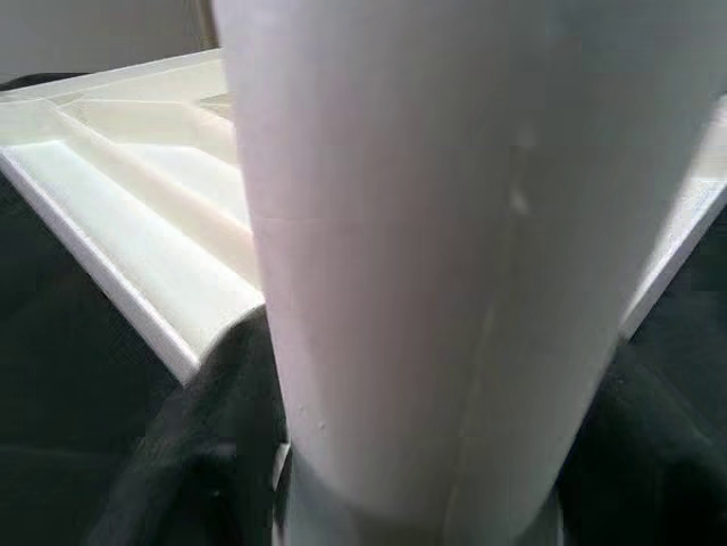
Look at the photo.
From the viewpoint of this photo, pixel x=433, y=490 is 2 in away.
The distance from pixel x=433, y=490 to pixel x=367, y=98 is 2 in.
The distance between the lens and pixel x=609, y=118 is 2 in.
Between pixel x=548, y=501 and pixel x=424, y=60, the one that comes first in depth is pixel x=424, y=60.
